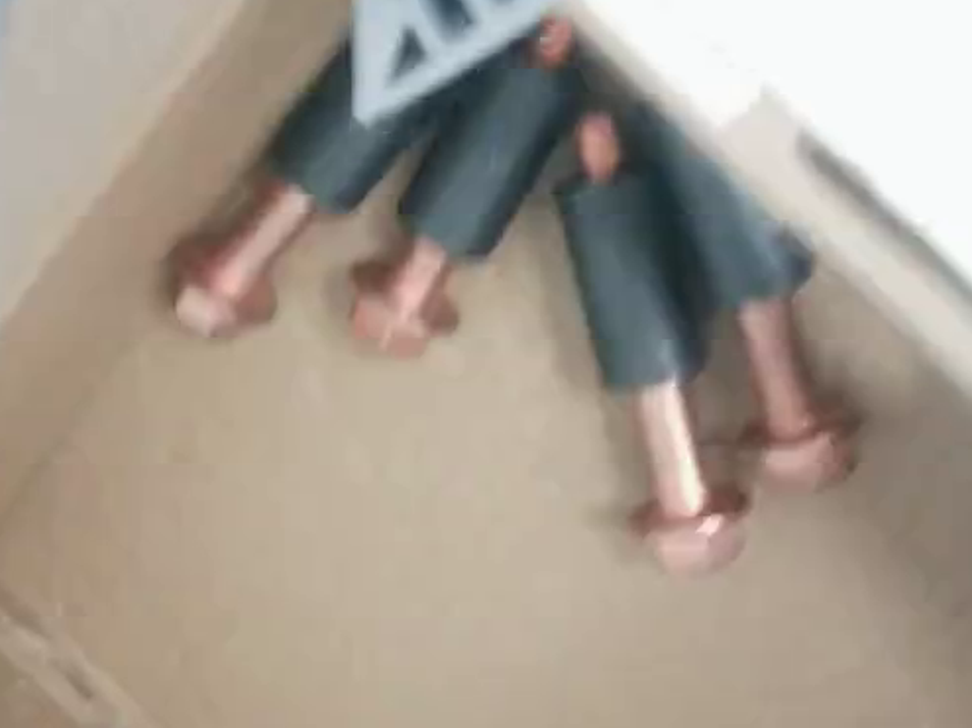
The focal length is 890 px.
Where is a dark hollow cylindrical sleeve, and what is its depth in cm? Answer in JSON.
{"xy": [645, 330], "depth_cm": 18.1}
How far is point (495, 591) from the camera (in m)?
0.209
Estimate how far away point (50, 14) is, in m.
0.231
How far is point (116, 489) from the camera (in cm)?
22.8
